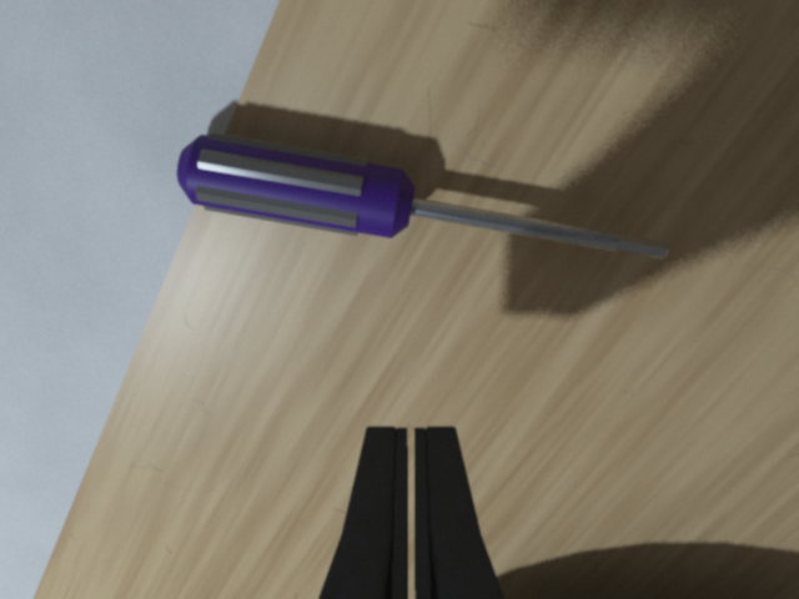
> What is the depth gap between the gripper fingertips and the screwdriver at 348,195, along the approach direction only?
2.9cm.
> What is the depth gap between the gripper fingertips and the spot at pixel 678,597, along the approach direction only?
4.1cm.
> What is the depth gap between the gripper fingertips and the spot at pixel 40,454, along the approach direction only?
5.1cm.
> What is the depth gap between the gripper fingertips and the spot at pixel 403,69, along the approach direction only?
4.2cm.
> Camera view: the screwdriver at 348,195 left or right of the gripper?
Left.
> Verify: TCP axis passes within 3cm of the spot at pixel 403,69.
No.
